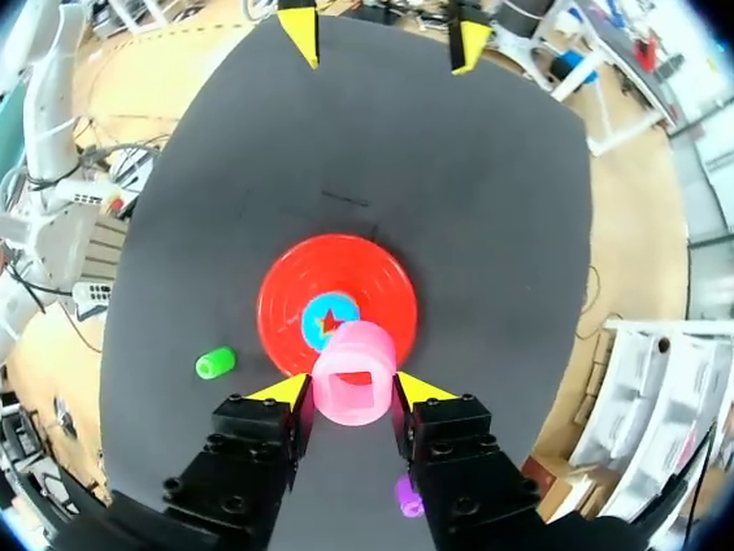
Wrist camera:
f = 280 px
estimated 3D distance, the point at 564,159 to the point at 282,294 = 0.455 metres
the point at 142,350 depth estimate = 0.282 metres
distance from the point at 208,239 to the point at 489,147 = 0.386 metres
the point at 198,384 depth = 0.283 metres
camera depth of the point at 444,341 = 0.301 metres
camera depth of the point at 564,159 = 0.326 metres
